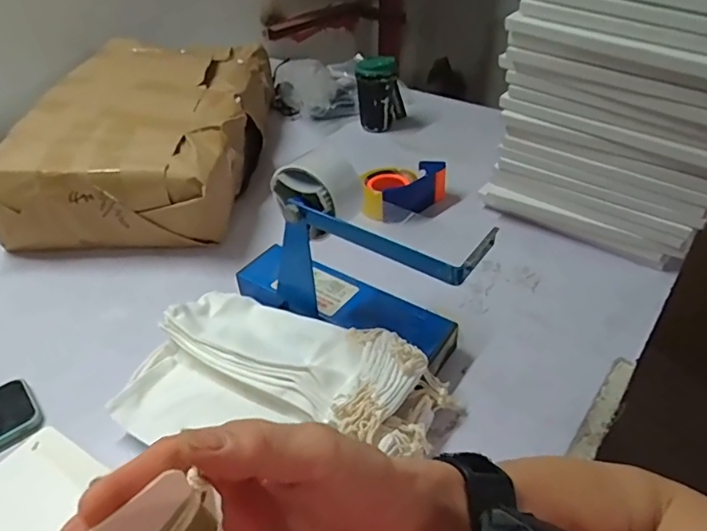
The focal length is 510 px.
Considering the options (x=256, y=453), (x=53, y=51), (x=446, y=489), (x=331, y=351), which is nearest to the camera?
(x=256, y=453)

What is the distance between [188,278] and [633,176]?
64.3cm

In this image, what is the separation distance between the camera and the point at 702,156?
0.602 meters

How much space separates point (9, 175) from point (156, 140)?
0.201m

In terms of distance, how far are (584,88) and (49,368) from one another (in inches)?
31.46

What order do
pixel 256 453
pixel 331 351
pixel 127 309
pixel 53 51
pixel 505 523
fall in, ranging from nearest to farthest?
pixel 256 453, pixel 505 523, pixel 331 351, pixel 127 309, pixel 53 51

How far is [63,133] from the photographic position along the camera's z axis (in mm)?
766

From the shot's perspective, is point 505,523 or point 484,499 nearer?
point 505,523

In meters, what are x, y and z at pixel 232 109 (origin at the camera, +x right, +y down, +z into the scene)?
(-0.202, -0.258, 0.854)

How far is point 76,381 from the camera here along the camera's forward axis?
2.304 feet

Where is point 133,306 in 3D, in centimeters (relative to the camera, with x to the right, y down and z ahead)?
(-32.5, 6.1, 75.9)

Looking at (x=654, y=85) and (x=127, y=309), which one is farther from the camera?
(x=127, y=309)

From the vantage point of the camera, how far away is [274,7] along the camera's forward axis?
4.916 ft

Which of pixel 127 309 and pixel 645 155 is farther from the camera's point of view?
pixel 127 309

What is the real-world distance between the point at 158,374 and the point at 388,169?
19.22 inches

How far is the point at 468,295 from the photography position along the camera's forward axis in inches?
27.50

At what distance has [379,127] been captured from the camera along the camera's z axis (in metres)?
1.086

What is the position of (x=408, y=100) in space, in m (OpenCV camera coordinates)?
(0.136, -0.406, 1.265)

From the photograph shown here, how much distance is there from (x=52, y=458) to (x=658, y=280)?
757 millimetres

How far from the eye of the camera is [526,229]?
31.66 inches

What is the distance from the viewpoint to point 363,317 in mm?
601

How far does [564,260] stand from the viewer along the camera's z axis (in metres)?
0.750

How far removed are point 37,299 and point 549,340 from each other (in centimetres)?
70.6
